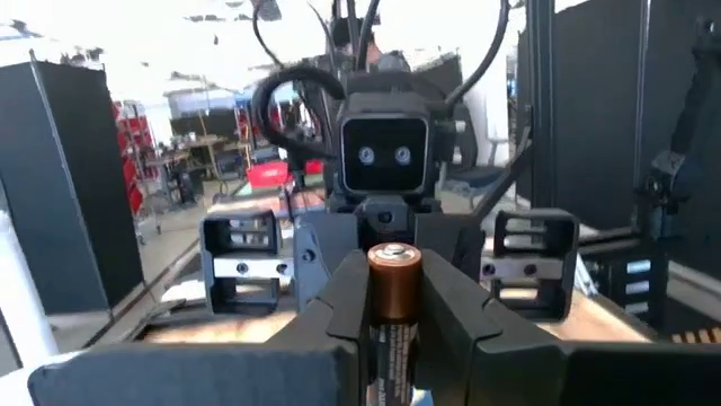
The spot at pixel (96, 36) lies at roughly 4.174 metres from the camera.
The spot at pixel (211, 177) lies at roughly 5.301 metres from the camera.
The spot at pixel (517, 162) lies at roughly 0.626 metres from the camera.
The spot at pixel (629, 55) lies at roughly 2.234 metres from the camera.
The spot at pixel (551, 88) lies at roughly 0.605 metres from the camera.
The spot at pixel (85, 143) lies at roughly 2.606 metres from the camera.
